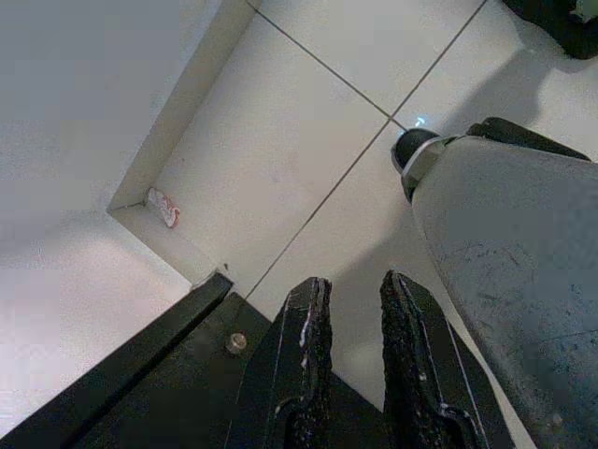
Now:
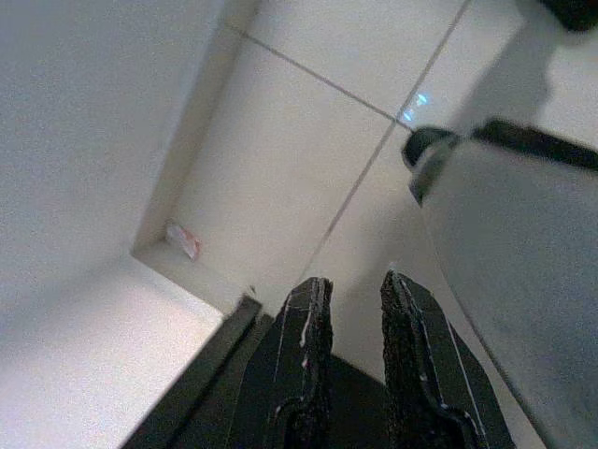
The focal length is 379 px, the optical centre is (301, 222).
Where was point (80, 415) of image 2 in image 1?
[26, 356]
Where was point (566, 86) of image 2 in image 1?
[558, 109]
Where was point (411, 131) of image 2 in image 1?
[404, 131]
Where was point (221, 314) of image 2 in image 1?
[190, 285]
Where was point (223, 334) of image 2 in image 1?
[189, 304]
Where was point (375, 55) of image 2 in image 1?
[380, 51]
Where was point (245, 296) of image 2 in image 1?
[217, 271]
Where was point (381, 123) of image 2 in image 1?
[376, 118]
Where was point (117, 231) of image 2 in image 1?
[96, 184]
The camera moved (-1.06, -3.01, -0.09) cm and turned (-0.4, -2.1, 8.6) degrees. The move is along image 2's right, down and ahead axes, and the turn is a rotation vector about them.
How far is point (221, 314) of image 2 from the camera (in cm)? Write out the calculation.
In image 1: (190, 285)
Lens distortion: small
Without the rotation = (190, 285) rotated by (0.4, 2.1, -8.6) degrees = (215, 296)
Shift in y = 296 - 314 = -18 px
Pixels from centre = 296 - 222 = 74 px
Depth = (focal length * move down - pixels from centre * move ahead) / shift = (379 * (-3.01) - 74 * (-0.09)) / (-18) = (-1140.79 - (-6.66)) / (-18) = -1134.13 / (-18) = 63.0 cm
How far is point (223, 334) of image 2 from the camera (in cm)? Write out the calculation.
In image 1: (189, 304)
Lens distortion: small
Without the rotation = (189, 304) rotated by (0.4, 2.1, -8.6) degrees = (217, 315)
Shift in y = 315 - 334 = -19 px
Pixels from centre = 315 - 222 = 93 px
Depth = (focal length * move down - pixels from centre * move ahead) / shift = (379 * (-3.01) - 93 * (-0.09)) / (-19) = (-1140.79 - (-8.37)) / (-19) = -1132.42 / (-19) = 59.6 cm
